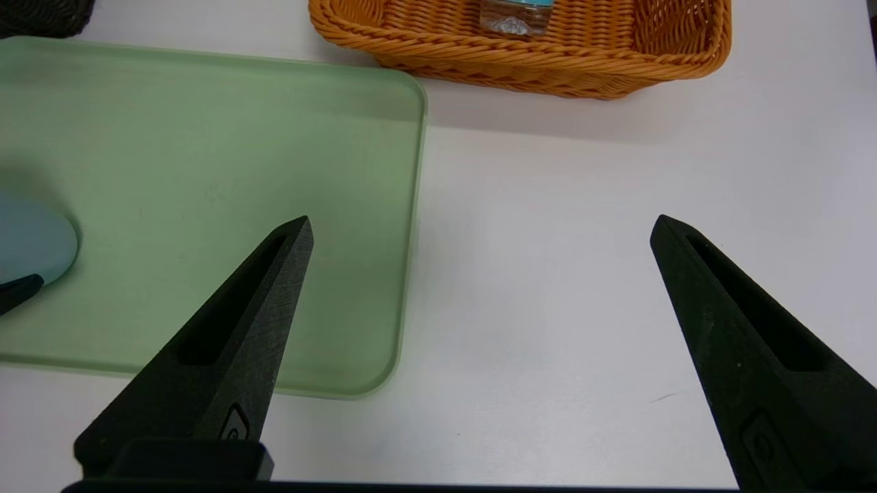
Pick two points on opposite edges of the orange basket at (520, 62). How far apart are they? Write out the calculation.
Real size ≈ 25.7 cm
Opposite edges: (354, 49), (730, 49)
Size in pixels = 730 − 354 = 376 px
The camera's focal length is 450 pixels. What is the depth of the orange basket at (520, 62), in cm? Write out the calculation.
Depth = focal length × real size / size in pixels = 450 × 25.7 / 376 = 30.8 cm
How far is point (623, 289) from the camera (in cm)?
34.8
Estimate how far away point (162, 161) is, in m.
0.36
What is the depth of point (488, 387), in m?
0.33
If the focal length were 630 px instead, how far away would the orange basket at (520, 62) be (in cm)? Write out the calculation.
Depth = focal length × real size / size in pixels = 630 × 25.7 / 376 = 43.1 cm
